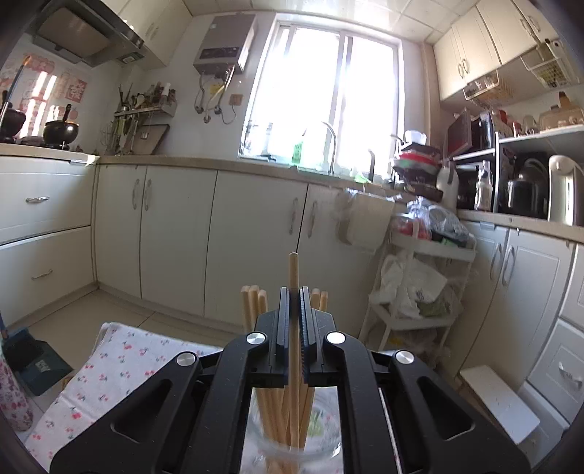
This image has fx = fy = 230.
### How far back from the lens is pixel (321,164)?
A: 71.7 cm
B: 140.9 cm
B: 140.9 cm

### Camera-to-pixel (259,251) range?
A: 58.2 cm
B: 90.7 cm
B: 90.7 cm

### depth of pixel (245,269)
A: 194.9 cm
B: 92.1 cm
B: 92.1 cm

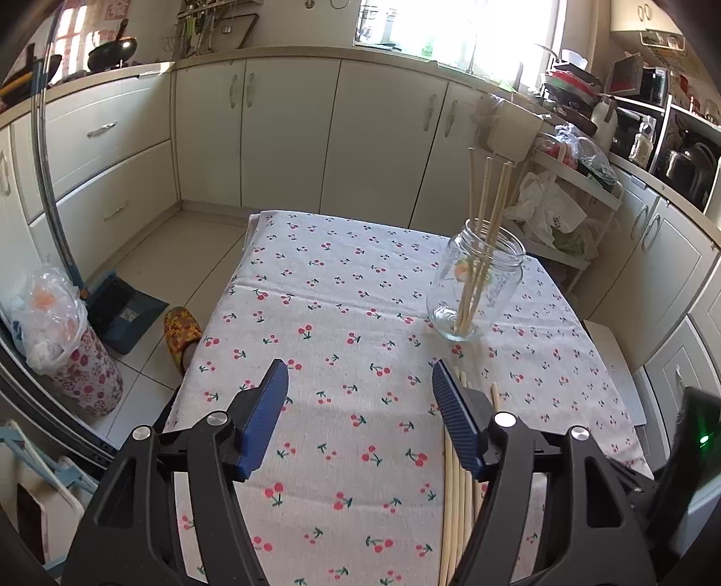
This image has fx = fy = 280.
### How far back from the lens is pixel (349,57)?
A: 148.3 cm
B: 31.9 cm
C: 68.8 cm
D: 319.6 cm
C: 68.8 cm

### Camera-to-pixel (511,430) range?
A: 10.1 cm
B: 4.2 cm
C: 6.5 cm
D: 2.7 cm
C: 6.5 cm

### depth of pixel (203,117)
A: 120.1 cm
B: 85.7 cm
B: 85.7 cm

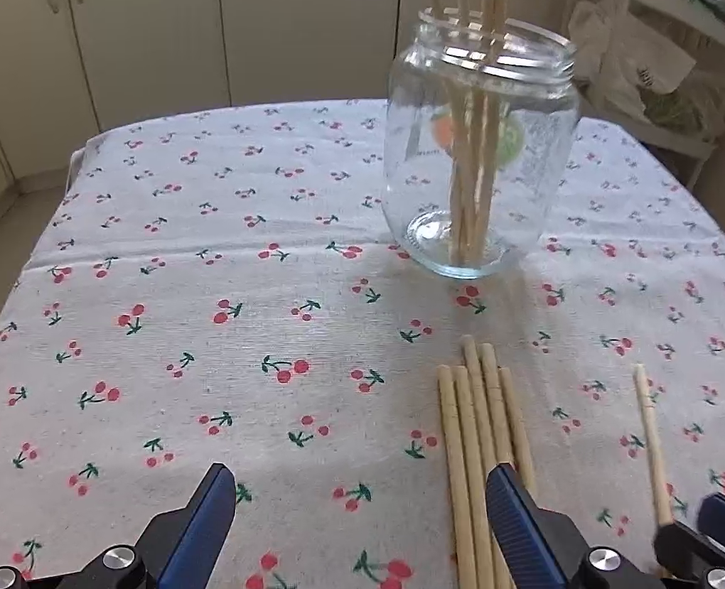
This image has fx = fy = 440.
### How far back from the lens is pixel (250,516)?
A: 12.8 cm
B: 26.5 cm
A: 12.8 cm

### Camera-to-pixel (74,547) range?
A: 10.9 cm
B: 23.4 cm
A: 10.9 cm

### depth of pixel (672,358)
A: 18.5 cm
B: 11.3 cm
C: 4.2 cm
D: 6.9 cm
A: 18.5 cm

